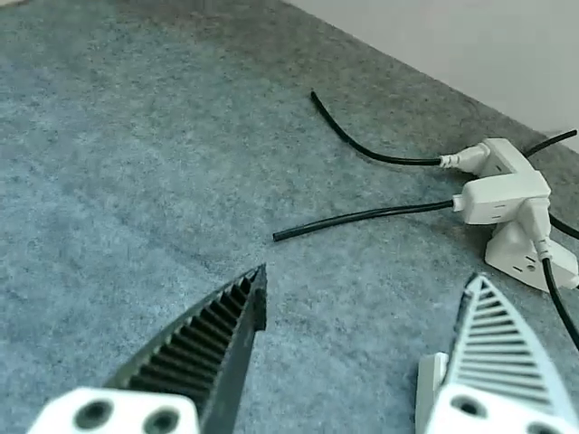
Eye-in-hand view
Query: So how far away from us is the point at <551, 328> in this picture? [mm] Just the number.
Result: 258
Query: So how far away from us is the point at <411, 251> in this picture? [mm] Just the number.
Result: 269
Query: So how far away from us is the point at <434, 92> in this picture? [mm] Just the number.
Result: 391
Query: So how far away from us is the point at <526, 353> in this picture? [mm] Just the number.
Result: 86
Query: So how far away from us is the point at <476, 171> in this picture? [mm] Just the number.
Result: 318
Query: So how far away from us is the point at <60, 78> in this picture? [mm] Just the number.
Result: 298
